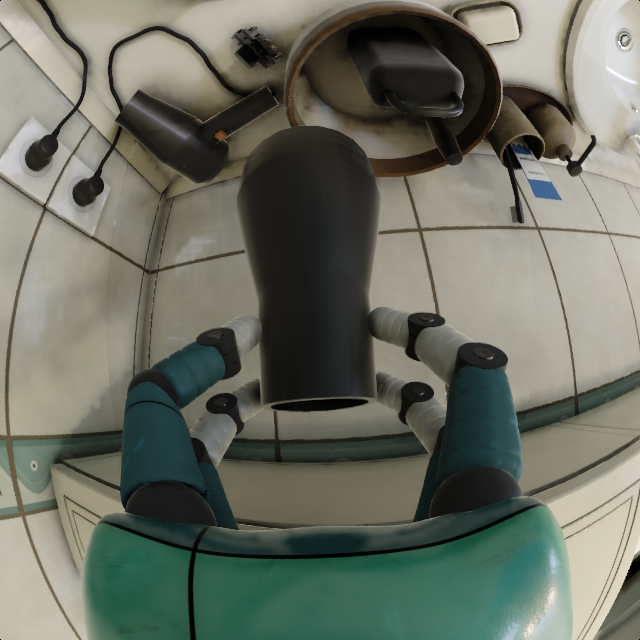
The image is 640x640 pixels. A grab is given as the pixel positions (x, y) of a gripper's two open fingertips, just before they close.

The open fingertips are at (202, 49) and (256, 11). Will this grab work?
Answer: No

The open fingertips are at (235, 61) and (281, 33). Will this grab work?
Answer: Yes

